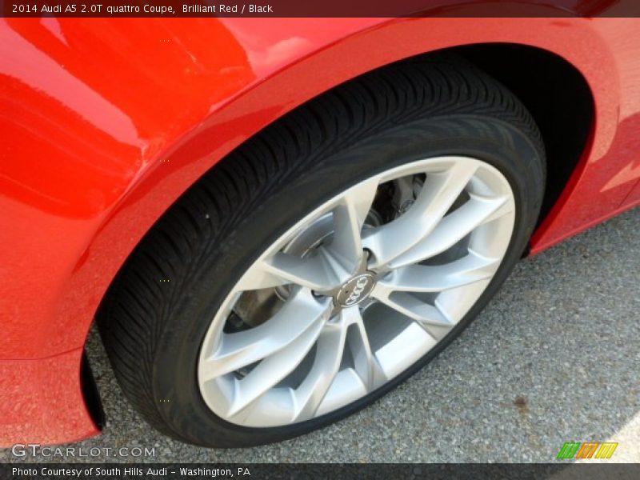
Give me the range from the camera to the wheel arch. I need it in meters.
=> 1.15 m
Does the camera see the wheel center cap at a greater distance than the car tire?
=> Yes
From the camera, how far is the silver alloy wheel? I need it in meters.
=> 1.45 m
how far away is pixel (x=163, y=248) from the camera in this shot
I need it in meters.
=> 1.24 m
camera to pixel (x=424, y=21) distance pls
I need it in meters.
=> 1.17 m
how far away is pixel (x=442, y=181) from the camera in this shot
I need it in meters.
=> 1.39 m
